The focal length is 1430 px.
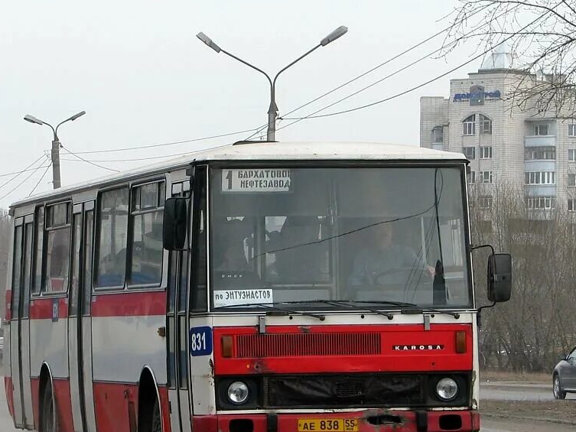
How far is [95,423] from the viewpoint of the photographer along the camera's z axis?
14015 millimetres

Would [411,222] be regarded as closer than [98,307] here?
Yes

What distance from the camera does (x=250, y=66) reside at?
35.8 m

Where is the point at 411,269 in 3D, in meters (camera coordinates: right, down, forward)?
(0.99, 0.43, 11.44)

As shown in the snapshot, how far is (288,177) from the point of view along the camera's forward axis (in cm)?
1154

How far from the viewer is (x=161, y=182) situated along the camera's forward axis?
40.7 ft

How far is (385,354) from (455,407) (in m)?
0.74

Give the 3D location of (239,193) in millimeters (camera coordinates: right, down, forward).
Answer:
(-388, -185, 11493)

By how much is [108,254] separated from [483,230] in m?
40.8

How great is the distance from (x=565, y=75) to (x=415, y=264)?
431 inches

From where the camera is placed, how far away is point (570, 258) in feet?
172

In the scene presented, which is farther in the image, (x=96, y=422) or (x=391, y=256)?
(x=96, y=422)

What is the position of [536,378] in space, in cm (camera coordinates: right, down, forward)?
(826, 541, 4738)

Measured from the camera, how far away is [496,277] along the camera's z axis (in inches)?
452

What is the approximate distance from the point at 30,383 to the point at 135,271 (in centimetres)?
434

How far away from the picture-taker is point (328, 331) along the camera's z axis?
36.4 ft

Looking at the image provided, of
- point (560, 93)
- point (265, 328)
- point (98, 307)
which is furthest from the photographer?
point (560, 93)

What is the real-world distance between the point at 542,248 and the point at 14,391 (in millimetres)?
37408

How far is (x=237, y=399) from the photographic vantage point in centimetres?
1100

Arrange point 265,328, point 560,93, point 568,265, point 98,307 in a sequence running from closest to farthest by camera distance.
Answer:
point 265,328 < point 98,307 < point 560,93 < point 568,265

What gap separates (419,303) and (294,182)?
1402mm

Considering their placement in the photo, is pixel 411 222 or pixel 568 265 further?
pixel 568 265

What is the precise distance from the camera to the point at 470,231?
1168 cm
